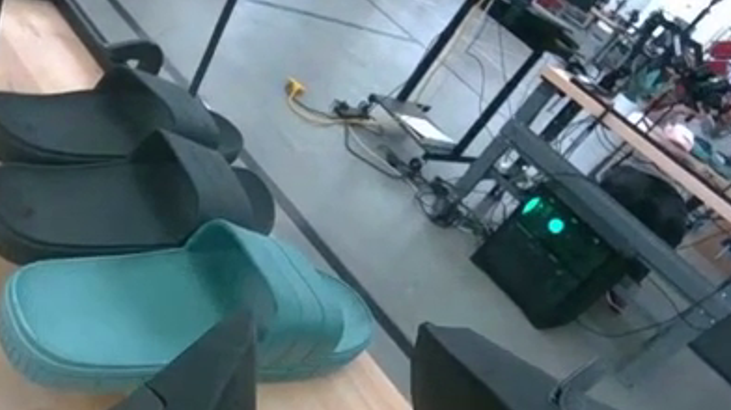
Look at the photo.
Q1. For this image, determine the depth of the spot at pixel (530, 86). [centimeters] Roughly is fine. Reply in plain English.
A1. Along the camera's viewing axis, the spot at pixel (530, 86) is 350 cm out.

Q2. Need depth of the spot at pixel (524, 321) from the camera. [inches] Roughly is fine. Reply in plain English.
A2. The z-distance from the camera to the spot at pixel (524, 321) is 110 in.

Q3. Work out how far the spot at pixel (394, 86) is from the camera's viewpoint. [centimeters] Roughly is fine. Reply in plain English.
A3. The estimated depth of the spot at pixel (394, 86) from the camera is 436 cm.

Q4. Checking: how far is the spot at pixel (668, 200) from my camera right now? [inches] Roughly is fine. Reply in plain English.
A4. Looking through the camera, the spot at pixel (668, 200) is about 129 in away.

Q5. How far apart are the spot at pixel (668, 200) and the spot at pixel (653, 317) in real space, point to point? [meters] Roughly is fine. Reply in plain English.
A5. Taking depth into account, the spot at pixel (668, 200) and the spot at pixel (653, 317) are 0.61 m apart.

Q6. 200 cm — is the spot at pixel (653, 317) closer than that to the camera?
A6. no

